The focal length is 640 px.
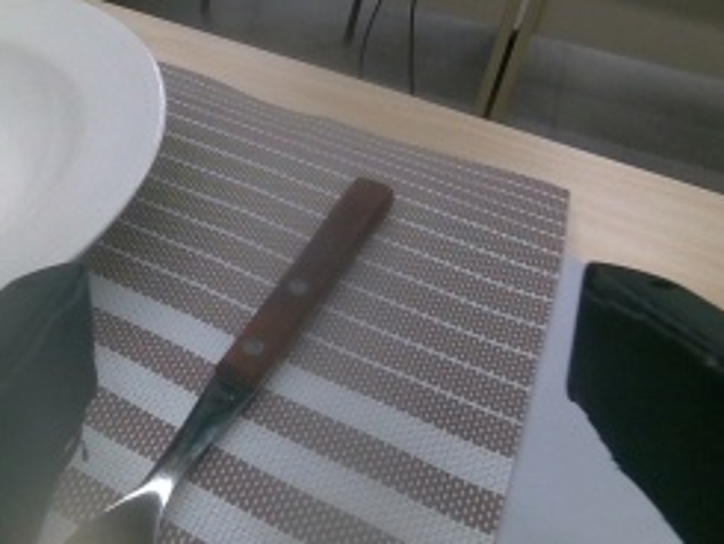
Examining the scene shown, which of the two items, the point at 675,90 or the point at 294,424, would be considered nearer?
the point at 294,424

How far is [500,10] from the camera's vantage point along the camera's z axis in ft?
4.223

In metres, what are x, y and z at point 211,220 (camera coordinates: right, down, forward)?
(-0.054, -0.018, 0.224)

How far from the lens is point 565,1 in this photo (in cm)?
124.7

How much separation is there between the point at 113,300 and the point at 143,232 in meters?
0.031

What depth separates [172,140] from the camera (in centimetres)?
25.3

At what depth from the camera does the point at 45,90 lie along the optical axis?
0.750 ft

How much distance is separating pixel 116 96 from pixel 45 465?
16.5 cm

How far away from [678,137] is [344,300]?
1.408 m

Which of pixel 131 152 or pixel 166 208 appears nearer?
pixel 131 152

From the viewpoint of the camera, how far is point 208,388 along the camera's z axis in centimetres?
17.7

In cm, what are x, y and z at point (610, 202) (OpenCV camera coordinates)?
(10.5, -3.0, 29.2)

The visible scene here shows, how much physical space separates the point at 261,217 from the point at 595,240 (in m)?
0.135

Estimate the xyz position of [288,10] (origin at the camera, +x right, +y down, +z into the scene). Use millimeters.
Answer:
(-184, -647, 1561)

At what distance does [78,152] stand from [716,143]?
1483mm

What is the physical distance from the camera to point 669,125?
144.9cm

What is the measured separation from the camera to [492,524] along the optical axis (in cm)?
16.6

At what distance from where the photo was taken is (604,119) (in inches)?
56.94

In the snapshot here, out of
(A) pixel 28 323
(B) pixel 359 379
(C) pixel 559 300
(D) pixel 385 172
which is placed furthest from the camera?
(D) pixel 385 172

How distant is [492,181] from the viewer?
0.921ft

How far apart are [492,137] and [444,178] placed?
0.060 metres

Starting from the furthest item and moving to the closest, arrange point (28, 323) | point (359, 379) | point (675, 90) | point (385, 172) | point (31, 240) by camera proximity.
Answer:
point (675, 90)
point (385, 172)
point (359, 379)
point (31, 240)
point (28, 323)

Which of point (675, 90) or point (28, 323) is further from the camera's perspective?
point (675, 90)
